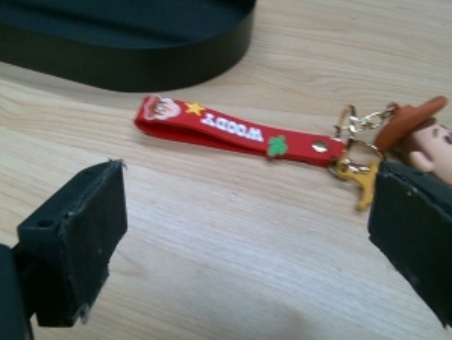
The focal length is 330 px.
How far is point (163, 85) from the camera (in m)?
0.197
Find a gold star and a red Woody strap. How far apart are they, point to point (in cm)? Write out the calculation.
Gold star: at (196, 108), depth ~ 17.2 cm
Red Woody strap: at (173, 119), depth ~ 16.5 cm
Offset across the image ~ 1.3 cm
Depth offset = 17.2 - 16.5 = 0.7 cm
Distance = sqrt(offset across the image**2 + depth offset**2) = sqrt(1.3**2 + 0.7**2) = 1.5 cm
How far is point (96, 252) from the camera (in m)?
0.079
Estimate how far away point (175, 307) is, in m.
0.123
